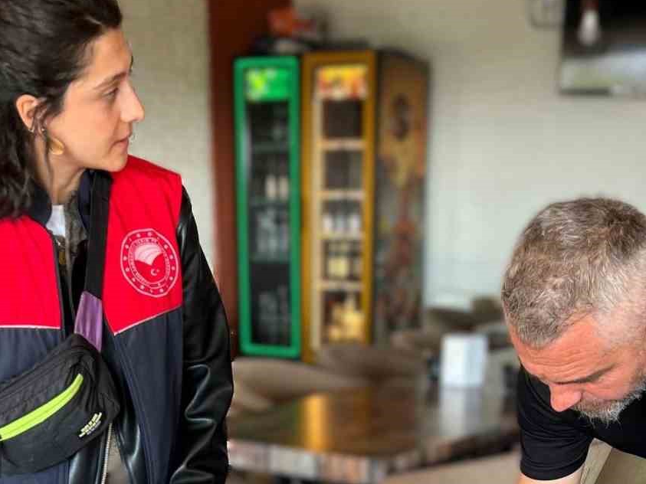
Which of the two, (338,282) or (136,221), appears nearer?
(136,221)

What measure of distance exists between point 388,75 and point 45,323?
256 inches

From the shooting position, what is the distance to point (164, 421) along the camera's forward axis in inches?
67.9

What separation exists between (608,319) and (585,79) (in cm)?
611

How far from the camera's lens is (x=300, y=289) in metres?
8.23

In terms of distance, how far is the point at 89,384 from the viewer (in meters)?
1.59

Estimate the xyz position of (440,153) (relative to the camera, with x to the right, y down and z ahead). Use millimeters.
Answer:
(932, -698, 8441)

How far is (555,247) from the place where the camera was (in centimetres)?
132

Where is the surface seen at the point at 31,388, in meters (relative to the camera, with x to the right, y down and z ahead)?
(-0.43, 0.22, 1.57)

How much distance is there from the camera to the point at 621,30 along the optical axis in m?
6.95

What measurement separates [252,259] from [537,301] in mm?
7138

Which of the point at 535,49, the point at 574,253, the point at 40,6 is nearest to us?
the point at 574,253

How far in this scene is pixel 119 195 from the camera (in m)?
1.77

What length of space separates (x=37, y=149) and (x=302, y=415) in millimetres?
2154

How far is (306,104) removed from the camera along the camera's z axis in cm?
810

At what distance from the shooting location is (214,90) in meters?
8.28

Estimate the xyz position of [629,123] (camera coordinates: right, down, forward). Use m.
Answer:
(2.20, -0.85, 7.60)

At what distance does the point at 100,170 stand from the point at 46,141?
4.1 inches

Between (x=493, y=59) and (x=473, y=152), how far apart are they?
2.33 ft

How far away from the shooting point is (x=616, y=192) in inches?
302

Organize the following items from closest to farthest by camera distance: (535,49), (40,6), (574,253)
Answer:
1. (574,253)
2. (40,6)
3. (535,49)

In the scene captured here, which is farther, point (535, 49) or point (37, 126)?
point (535, 49)

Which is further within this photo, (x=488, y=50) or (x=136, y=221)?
(x=488, y=50)
